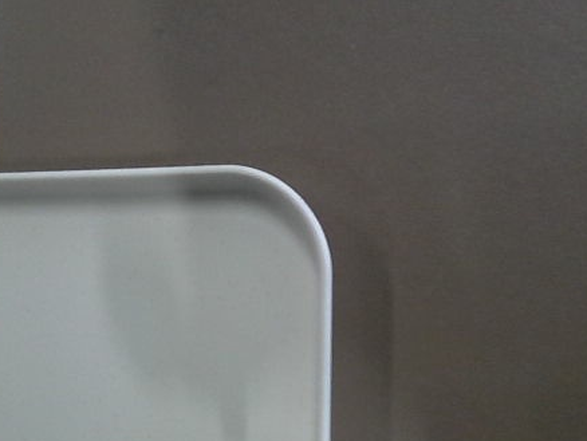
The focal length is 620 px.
Quick one: depth of the spot at pixel (401, 20)? In inches, please. Format: JSON
=> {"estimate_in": 7.8}
What's the camera depth reading for the spot at pixel (145, 276)? In inches, please. Format: JSON
=> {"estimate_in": 8.6}
how far is the spot at pixel (401, 20) from the spot at pixel (224, 20) in real life
In inches, please. Format: JSON
=> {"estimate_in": 2.4}
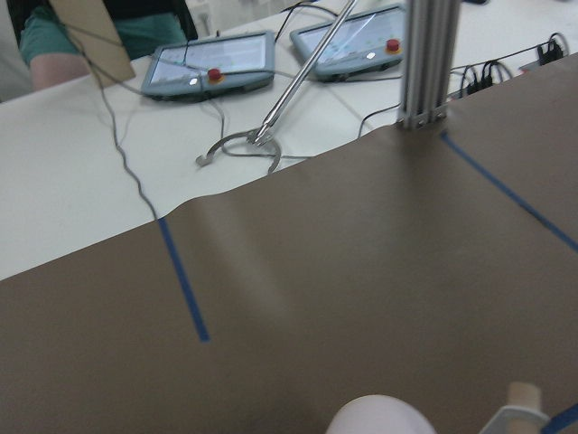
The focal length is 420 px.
Quick one: depth of the spot at pixel (350, 320)? In inches, please. Format: JSON
=> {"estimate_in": 16.9}
What's the camera depth reading for the spot at pixel (41, 278)? In inches, please. Format: JSON
=> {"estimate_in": 20.3}
how far is the spot at pixel (557, 182) from the spot at pixel (41, 278) in real life
In inches, please. Format: JSON
=> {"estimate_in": 25.7}
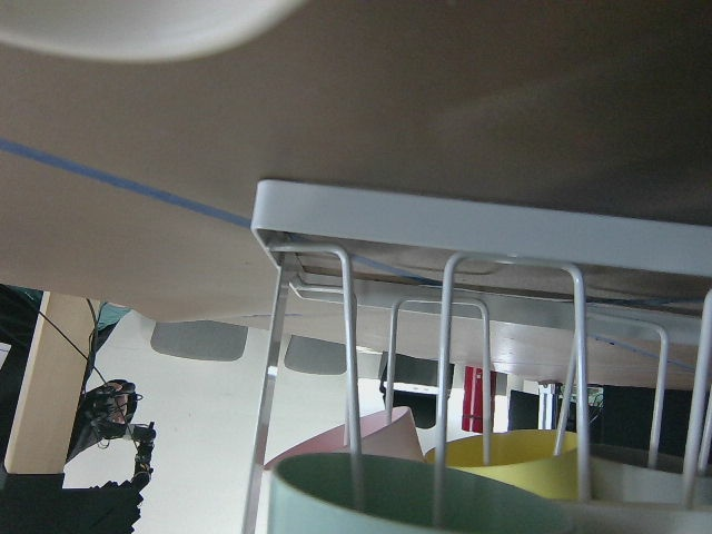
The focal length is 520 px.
Quick one: depth of the spot at pixel (368, 72)? In inches, please. Format: JSON
=> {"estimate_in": 3.6}
What's the camera depth reading for the spot at pixel (71, 504)? In inches, please. Format: JSON
=> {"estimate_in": 40.3}
how far is the spot at pixel (378, 487) from the spot at pixel (367, 288) in real life
In inches, please. Format: JSON
=> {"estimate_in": 4.5}
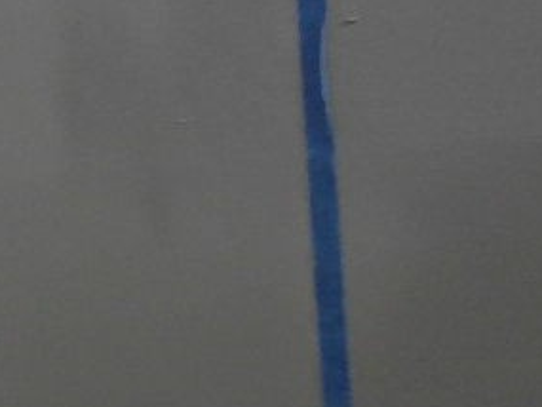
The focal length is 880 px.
Quick one: depth of the spot at pixel (489, 210)? In inches, please. Format: JSON
=> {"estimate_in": 10.9}
What's the camera depth reading for the spot at pixel (535, 139)? In inches, please. Format: JSON
=> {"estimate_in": 10.7}
how far is the spot at pixel (354, 333) from the spot at pixel (381, 101) in real life
In inches, please. Format: JSON
=> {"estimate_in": 3.0}
